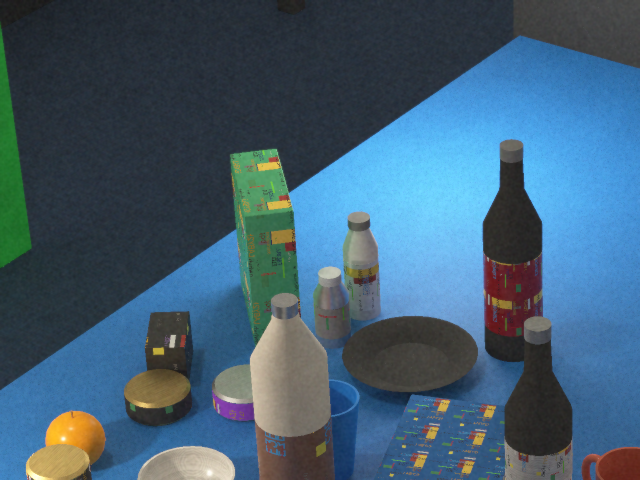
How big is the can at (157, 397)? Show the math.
True span ≈ 8.5 cm
Opposite edges: (124, 397), (191, 397)
Apparent span = 191 - 124 = 67 px
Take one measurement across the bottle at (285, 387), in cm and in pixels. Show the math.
True span ≈ 8.6 cm
Opposite edges: (252, 390), (328, 385)
Apparent span = √((328 - 252)² + (390 - 385)²) = 76 px
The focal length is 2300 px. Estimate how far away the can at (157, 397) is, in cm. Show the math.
Depth = focal length × true span / apparent span = 2300 × 8.5 / 67 = 291.8 cm
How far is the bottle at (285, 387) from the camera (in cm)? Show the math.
Depth = focal length × true span / apparent span = 2300 × 8.6 / 76 = 260.3 cm
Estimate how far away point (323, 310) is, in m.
3.00
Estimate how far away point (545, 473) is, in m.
2.57
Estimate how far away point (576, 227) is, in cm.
326.3
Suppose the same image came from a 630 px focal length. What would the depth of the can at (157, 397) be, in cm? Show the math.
Depth = focal length × true span / apparent span = 630 × 8.5 / 67 = 79.9 cm
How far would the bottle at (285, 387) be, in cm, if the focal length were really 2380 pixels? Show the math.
Depth = focal length × true span / apparent span = 2380 × 8.6 / 76 = 269.3 cm
